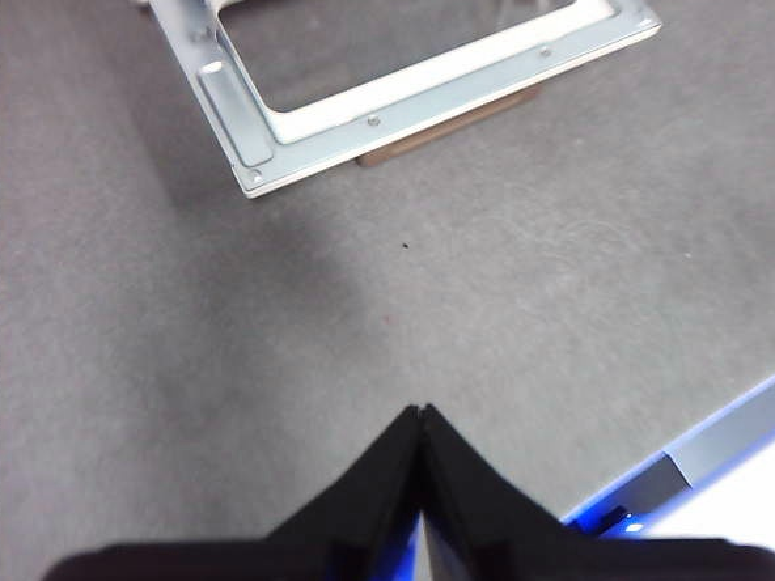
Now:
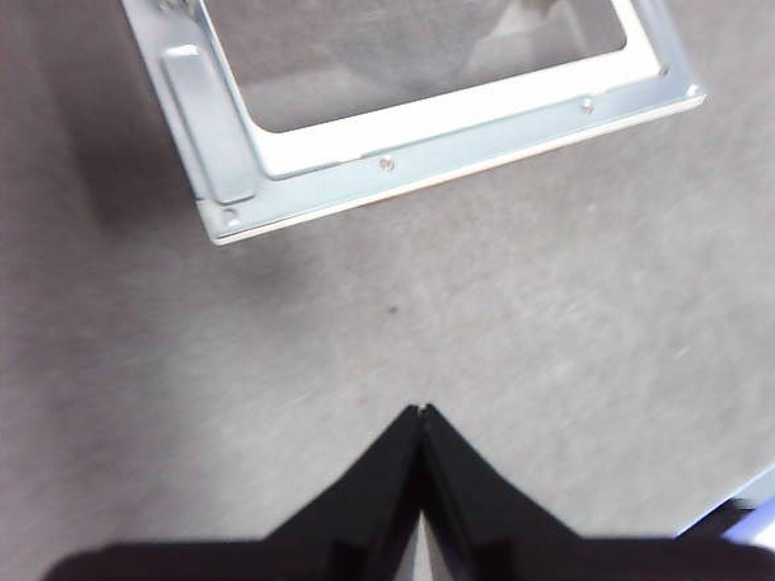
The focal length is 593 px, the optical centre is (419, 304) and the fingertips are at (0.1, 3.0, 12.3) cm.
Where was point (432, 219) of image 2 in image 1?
[432, 170]
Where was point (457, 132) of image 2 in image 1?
[430, 90]
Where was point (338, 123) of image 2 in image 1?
[332, 98]
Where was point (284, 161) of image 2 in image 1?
[293, 131]
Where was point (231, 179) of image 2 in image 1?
[254, 149]
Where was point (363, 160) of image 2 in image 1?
[354, 121]
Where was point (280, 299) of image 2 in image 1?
[311, 246]
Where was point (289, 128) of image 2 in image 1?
[295, 107]
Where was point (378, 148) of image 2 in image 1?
[366, 111]
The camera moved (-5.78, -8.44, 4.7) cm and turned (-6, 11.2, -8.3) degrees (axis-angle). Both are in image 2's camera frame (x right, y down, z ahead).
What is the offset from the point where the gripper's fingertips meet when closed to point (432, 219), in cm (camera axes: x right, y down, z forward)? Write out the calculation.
In image 1: (432, 170)
Lens distortion: small
Corrected for the turn = (432, 170) rotated by (6, -11.2, 8.3) degrees = (339, 96)
Shift in y = 96 - 219 = -123 px
Pixels from centre = 96 - 304 = -208 px
Depth = (focal length * move down - pixels from centre * move ahead) / shift = (593 * (-8.44) - (-208) * 4.7) / (-123) = (-5004.92 - (-977.6)) / (-123) = -4027.32 / (-123) = 32.7 cm
Right of the camera = (x - centre x) * depth / focal length = (432 - 419) * 32.7 / 593 = 0.7 cm
Down from the camera = (y - centre y) * depth / focal length = (219 - 304) * 32.7 / 593 = -4.7 cm
From the fingertips = (right, down, depth) - fingertips = (0.7, -4.7, 32.7) - (0.1, 3.0, 12.3) = (0.6, -7.7, 20.4) cm
Between the fingers? no
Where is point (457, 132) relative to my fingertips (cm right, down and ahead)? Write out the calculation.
In image 1: (430, 90)
Lens distortion: small
Corrected for the turn = (430, 90) rotated by (6, -11.2, 8.3) degrees = (349, 10)
Shift in y = 10 - 132 = -122 px
Pixels from centre = 10 - 304 = -294 px
Depth = (focal length * move down - pixels from centre * move ahead) / shift = (593 * (-8.44) - (-294) * 4.7) / (-122) = (-5004.92 - (-1381.8)) / (-122) = -3623.12 / (-122) = 29.7 cm
Right of the camera = (x - centre x) * depth / focal length = (457 - 419) * 29.7 / 593 = 1.9 cm
Down from the camera = (y - centre y) * depth / focal length = (132 - 304) * 29.7 / 593 = -8.6 cm
From the fingertips = (right, down, depth) - fingertips = (1.9, -8.6, 29.7) - (0.1, 3.0, 12.3) = (1.8, -11.6, 17.4) cm
Between the fingers? no
